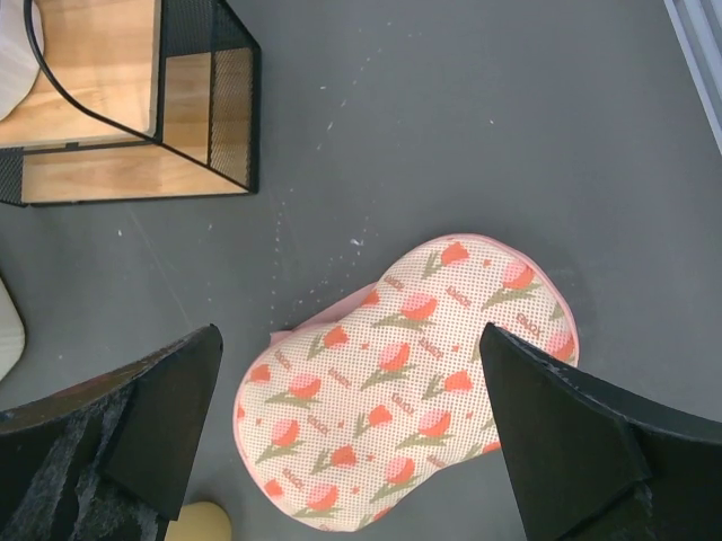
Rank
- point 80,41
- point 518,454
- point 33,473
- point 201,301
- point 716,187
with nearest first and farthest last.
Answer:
1. point 33,473
2. point 518,454
3. point 80,41
4. point 716,187
5. point 201,301

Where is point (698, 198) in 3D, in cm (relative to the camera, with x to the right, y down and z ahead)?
(29.2, -6.5, 37.8)

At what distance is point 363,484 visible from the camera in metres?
0.38

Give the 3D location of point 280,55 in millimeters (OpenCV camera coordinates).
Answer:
(-85, -232, 465)

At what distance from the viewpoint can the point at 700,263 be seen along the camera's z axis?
0.38 metres

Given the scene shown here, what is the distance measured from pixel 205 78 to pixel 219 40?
8.4cm

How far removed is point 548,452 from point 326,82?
0.43 metres

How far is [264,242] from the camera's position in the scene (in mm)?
459

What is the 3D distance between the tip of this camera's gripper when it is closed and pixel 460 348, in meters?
0.23

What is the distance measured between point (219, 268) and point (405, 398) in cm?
23.8

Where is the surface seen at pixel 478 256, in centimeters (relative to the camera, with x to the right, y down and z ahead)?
(9.7, -1.5, 36.3)

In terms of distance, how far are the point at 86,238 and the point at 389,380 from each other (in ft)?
1.27

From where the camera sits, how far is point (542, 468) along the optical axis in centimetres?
10.1

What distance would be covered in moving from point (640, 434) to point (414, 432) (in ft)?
1.04

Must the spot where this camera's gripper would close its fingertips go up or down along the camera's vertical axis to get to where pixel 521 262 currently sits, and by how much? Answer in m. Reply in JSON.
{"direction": "up", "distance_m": 0.030}

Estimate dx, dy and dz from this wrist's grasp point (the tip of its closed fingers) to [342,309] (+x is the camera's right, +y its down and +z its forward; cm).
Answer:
(-1.4, 1.4, 28.4)

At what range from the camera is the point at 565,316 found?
35.1 cm

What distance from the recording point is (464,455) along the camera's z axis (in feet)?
1.22

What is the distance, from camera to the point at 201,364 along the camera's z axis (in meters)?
0.13

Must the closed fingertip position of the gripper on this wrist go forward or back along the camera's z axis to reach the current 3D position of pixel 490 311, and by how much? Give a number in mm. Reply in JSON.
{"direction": "forward", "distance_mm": 209}

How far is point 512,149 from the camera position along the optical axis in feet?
1.35

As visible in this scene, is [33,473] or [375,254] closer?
[33,473]

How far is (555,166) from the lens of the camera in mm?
403

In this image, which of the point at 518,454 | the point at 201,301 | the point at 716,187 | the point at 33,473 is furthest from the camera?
the point at 201,301

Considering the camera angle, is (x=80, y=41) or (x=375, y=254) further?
(x=375, y=254)

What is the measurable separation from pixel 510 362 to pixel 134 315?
0.47m

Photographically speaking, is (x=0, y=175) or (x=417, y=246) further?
(x=0, y=175)
